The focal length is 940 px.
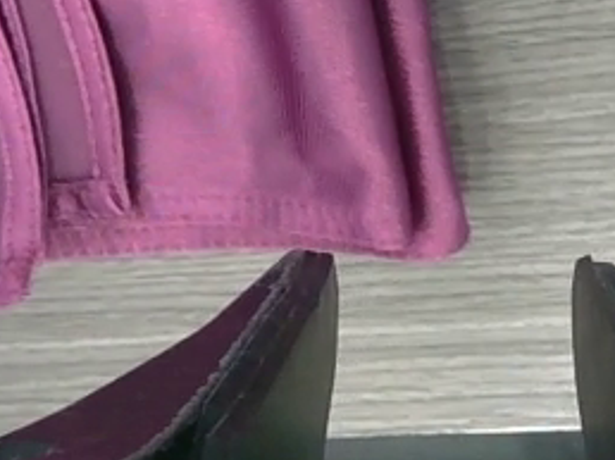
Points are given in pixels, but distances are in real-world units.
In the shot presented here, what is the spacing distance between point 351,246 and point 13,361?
0.09 m

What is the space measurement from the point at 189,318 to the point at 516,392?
0.08m

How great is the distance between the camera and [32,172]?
202 millimetres

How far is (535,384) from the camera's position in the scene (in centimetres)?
20.8

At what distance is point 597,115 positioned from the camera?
0.18 meters

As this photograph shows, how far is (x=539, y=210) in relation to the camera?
0.19m

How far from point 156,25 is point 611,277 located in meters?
0.10

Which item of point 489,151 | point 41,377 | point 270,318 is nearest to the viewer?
point 270,318

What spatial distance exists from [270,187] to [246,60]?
0.03 m

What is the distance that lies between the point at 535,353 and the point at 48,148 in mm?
112

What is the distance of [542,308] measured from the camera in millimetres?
199

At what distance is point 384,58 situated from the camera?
0.18 m

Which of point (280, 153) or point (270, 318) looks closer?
point (270, 318)

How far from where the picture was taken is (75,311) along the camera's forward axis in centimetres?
22.7

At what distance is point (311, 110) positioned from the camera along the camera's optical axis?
183mm

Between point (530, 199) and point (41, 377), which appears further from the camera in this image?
point (41, 377)

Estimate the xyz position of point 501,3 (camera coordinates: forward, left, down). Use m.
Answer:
(0.172, -0.037, -0.043)

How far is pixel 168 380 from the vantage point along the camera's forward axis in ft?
0.34

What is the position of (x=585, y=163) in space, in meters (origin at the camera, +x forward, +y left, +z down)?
(0.182, -0.056, -0.013)

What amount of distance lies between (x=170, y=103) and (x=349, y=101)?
0.04 meters

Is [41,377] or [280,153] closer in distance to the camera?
[280,153]

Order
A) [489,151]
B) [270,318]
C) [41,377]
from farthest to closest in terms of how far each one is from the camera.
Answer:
[41,377]
[489,151]
[270,318]

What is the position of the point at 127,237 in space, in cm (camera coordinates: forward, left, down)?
(21.0, 3.7, 0.1)
